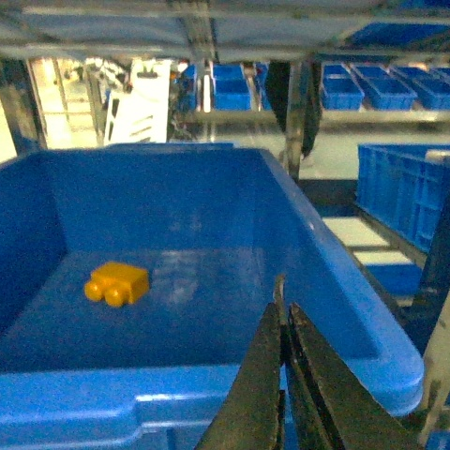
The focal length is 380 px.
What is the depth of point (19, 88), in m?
0.856
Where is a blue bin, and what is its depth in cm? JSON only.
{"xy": [173, 394], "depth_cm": 13.4}
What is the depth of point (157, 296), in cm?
50.6
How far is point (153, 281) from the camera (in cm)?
54.0
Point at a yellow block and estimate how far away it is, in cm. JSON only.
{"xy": [116, 282], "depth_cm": 48.6}
